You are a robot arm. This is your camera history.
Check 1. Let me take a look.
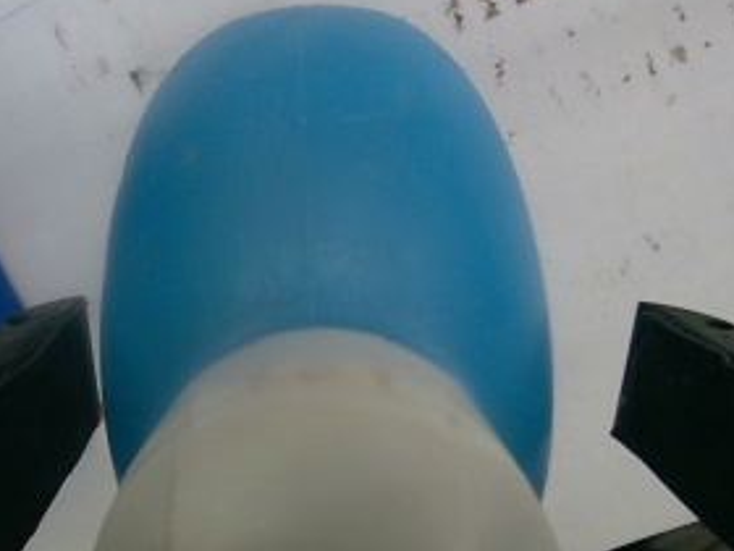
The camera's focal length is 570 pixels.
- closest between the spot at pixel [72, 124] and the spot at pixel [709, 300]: spot at pixel [72, 124]
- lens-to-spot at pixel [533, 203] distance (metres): 0.22
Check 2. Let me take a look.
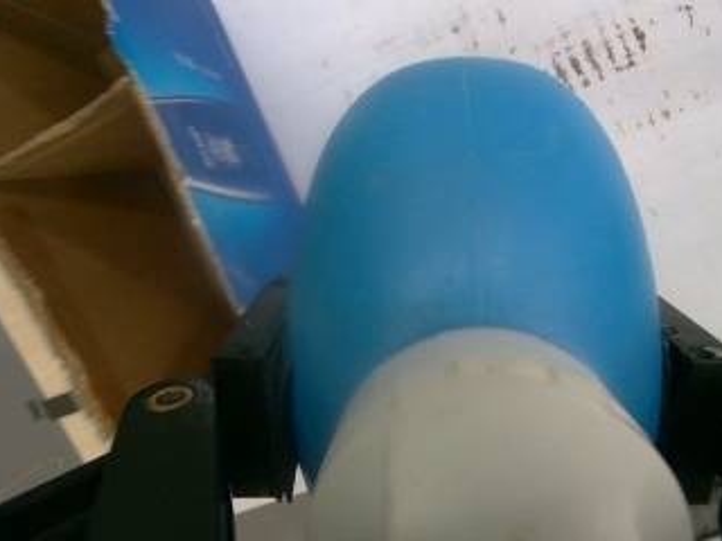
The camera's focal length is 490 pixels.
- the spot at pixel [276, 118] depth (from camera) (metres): 0.36
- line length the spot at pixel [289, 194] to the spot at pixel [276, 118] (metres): 0.06
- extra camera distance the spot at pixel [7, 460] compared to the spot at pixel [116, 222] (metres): 0.92
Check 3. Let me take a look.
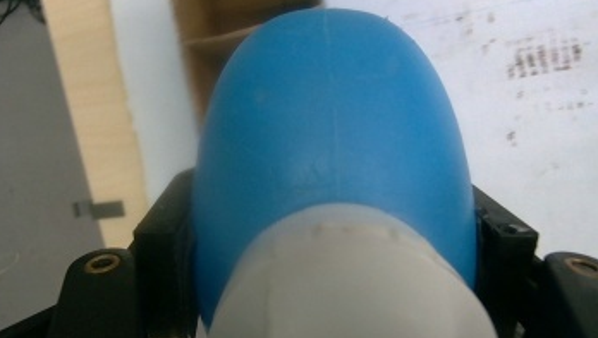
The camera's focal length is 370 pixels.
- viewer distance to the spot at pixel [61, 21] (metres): 0.40
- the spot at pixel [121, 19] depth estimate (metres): 0.40
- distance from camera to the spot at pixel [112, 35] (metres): 0.41
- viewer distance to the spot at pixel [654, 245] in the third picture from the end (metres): 0.23
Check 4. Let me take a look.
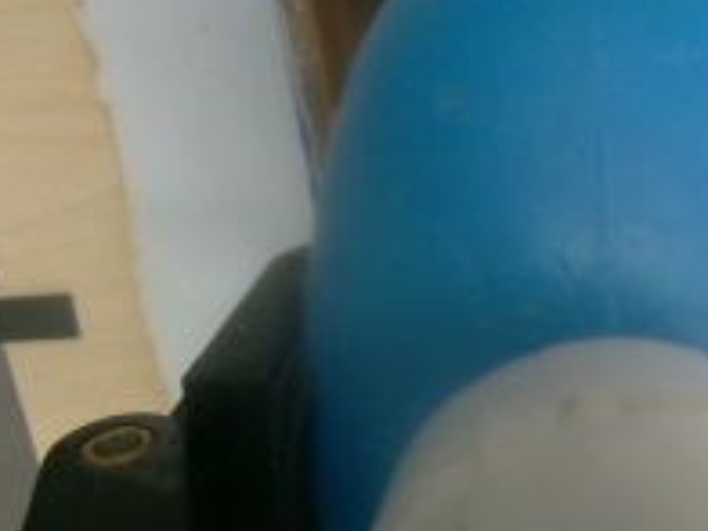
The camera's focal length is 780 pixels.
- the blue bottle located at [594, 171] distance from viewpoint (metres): 0.07
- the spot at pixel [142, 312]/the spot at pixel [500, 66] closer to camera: spot at pixel [500, 66]
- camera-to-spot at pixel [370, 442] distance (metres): 0.07
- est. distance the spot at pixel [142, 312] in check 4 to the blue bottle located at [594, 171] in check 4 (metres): 0.32
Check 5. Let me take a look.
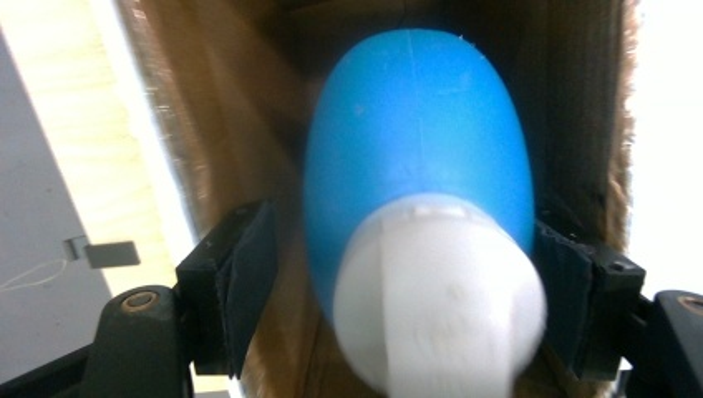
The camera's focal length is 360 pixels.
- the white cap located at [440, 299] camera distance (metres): 0.05
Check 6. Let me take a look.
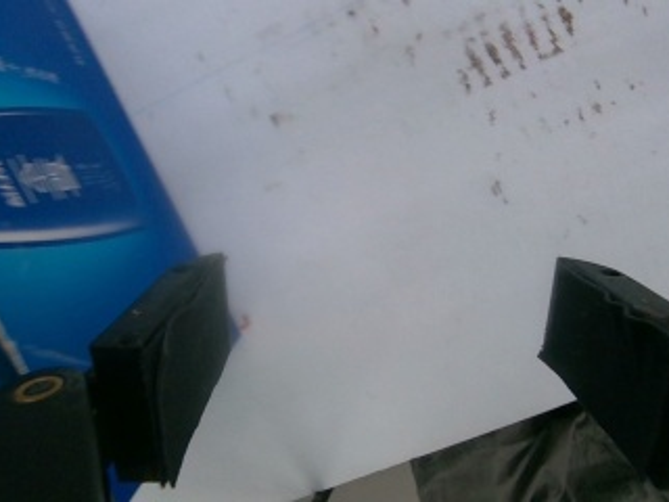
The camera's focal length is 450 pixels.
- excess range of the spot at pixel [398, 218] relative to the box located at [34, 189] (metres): 0.11
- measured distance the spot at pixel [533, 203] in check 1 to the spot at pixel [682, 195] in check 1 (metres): 0.06
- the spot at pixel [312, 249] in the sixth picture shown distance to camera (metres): 0.30
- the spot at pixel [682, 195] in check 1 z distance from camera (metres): 0.23
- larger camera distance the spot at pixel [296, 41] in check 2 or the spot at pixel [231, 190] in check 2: spot at pixel [296, 41] in check 2
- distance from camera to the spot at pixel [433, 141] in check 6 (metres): 0.28
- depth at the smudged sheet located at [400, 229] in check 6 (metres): 0.29
